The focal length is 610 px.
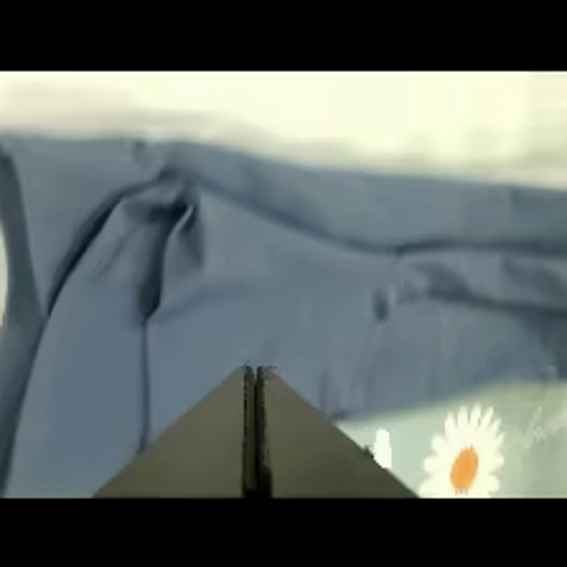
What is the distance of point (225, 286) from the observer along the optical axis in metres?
0.358

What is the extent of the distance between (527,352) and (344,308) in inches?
9.45

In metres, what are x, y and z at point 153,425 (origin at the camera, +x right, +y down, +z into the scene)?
(-0.073, 0.081, 0.341)

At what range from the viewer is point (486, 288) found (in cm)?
52.0

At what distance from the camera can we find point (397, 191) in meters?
0.434

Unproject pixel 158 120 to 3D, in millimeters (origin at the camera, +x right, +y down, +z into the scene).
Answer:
(-65, -84, 316)

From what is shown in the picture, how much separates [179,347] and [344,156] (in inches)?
6.44

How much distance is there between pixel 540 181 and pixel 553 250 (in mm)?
71

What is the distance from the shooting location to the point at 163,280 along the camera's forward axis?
1.093ft

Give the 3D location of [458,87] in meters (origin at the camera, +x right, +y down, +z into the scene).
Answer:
(0.129, -0.145, 0.458)

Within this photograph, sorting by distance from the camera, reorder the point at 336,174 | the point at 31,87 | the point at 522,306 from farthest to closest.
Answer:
the point at 522,306, the point at 336,174, the point at 31,87

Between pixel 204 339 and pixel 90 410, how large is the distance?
0.076 m

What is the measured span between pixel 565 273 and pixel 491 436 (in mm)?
173

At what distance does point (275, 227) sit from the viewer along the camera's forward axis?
374mm

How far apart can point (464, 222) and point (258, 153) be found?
20.6 cm

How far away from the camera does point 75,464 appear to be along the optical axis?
1.035 feet

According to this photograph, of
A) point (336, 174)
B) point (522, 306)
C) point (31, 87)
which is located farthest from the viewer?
point (522, 306)

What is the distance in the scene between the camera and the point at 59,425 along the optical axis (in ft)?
1.011

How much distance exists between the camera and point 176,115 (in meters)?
0.322

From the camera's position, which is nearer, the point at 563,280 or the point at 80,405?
the point at 80,405

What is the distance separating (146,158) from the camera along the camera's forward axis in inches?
12.39

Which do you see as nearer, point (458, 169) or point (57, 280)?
point (57, 280)

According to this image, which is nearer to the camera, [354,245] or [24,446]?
[24,446]
